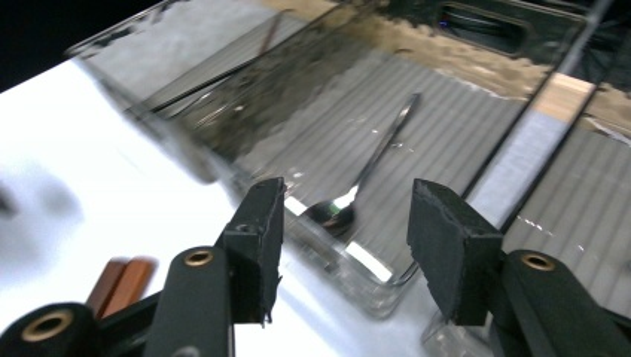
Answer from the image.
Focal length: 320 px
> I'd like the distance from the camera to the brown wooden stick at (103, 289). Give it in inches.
8.5 inches
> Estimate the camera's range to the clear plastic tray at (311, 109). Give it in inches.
12.3 inches
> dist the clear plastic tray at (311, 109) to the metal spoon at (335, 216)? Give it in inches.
4.9 inches
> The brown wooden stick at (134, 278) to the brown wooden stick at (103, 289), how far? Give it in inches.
0.8 inches
